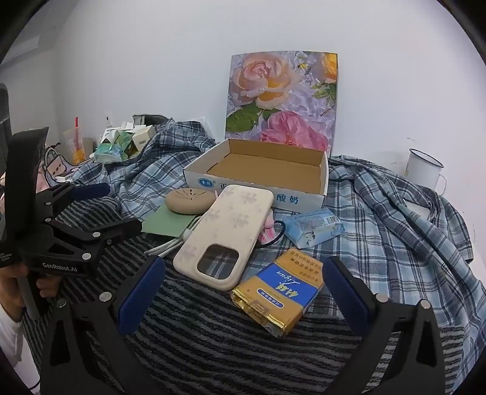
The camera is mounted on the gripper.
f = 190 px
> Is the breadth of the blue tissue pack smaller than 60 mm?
Yep.
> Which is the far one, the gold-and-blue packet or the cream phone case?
The cream phone case.
